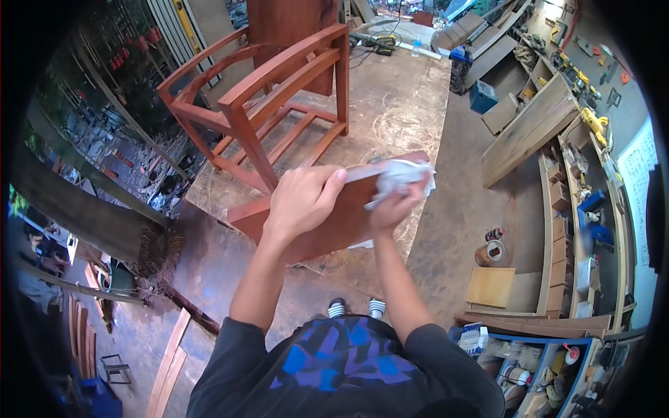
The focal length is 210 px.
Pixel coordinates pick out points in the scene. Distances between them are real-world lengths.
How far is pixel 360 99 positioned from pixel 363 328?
1038 mm

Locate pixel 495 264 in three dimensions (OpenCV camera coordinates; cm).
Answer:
(135.4, 38.4, 143.2)

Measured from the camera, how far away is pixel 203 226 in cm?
181.8

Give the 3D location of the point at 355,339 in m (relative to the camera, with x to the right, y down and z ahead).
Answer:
(0.038, 0.252, 0.397)

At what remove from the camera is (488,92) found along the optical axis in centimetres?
200.1

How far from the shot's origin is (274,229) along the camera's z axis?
29.0 cm

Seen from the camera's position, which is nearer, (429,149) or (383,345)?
(383,345)

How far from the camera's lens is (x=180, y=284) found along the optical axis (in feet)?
5.233

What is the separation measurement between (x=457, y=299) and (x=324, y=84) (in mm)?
1733

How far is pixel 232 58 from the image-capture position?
0.556 m

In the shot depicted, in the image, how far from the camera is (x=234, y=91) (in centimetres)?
30.9

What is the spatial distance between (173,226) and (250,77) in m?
2.169

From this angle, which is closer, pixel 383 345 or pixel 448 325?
pixel 383 345

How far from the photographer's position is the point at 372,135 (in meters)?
0.892

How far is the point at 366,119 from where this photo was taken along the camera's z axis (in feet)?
3.055

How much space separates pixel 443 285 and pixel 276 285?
1.571 meters

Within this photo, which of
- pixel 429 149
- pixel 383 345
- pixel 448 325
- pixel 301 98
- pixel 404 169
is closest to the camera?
pixel 404 169

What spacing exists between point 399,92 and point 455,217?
3.825ft

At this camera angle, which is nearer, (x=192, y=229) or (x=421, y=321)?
(x=421, y=321)

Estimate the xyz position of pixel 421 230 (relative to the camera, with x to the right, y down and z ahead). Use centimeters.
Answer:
(67.8, 8.7, 162.2)

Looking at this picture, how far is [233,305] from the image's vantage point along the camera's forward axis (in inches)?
12.64

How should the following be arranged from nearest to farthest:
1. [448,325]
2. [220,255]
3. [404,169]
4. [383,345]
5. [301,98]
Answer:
[404,169]
[383,345]
[301,98]
[448,325]
[220,255]

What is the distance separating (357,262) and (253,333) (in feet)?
1.487
